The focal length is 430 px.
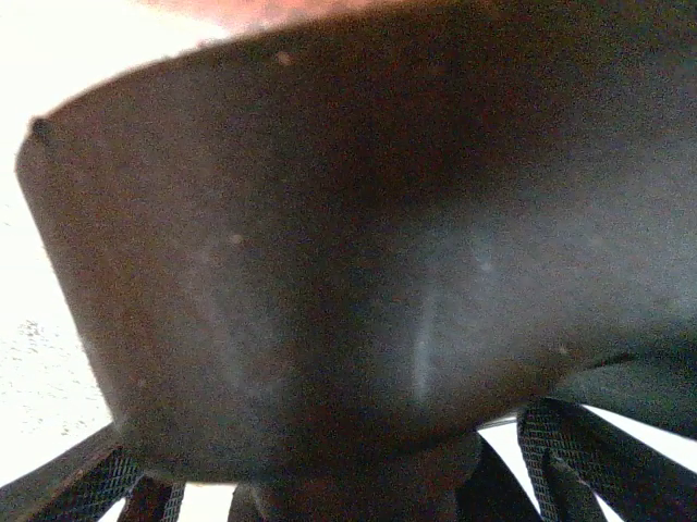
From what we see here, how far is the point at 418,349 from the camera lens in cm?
6.2

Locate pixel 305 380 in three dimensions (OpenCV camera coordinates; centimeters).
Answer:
(-0.6, 1.7, 6.1)

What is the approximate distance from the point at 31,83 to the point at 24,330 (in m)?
0.140

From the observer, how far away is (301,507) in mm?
64

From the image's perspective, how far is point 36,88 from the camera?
238 millimetres

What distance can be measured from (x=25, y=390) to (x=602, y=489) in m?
0.285

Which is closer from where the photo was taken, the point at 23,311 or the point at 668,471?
the point at 668,471

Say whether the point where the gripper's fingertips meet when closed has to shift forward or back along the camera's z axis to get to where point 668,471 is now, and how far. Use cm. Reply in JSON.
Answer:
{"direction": "back", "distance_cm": 3.9}

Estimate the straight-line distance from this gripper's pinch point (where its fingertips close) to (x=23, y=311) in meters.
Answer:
0.234

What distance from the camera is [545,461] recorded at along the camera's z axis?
8.2 centimetres

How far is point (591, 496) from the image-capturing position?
7.3 cm

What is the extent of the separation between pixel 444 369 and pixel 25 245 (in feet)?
0.870

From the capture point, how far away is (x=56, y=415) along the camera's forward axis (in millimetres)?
239

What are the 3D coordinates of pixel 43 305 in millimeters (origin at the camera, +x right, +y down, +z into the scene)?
(-174, 26, 239)

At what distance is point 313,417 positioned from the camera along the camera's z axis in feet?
0.199

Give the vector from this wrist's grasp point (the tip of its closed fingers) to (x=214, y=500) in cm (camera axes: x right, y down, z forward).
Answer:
(-8.0, 10.7, 14.9)

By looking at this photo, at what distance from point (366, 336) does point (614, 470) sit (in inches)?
1.60

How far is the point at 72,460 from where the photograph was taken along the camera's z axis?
0.061 m

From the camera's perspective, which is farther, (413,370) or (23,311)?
(23,311)

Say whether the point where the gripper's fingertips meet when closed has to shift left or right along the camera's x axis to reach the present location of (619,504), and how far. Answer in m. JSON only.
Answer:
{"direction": "right", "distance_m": 0.037}

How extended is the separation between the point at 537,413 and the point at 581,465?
0.016 m

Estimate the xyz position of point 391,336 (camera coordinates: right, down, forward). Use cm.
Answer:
(0.6, 1.1, 6.1)

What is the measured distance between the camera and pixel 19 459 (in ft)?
0.780
